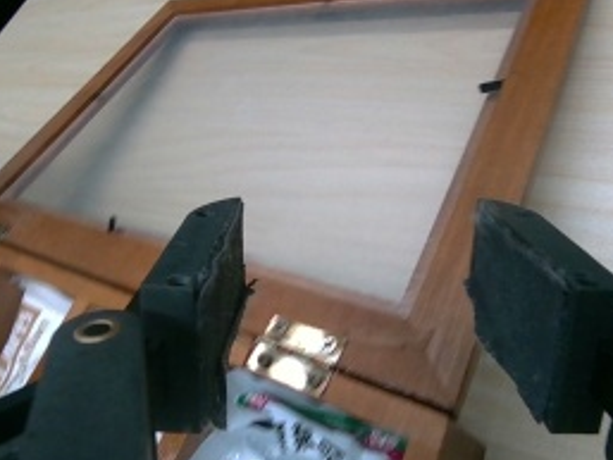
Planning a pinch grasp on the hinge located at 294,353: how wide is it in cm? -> 1.6 cm
